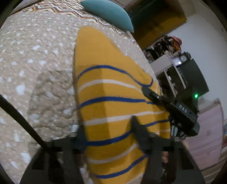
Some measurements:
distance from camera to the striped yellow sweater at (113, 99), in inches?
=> Estimated at 3.9 in.
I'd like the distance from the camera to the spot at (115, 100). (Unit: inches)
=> I'd say 4.0 in.
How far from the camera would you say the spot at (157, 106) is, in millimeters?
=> Maybe 163 mm.
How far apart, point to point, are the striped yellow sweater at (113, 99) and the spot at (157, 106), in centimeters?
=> About 11.4 cm.
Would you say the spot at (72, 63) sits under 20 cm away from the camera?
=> yes
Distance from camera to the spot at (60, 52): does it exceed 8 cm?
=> yes
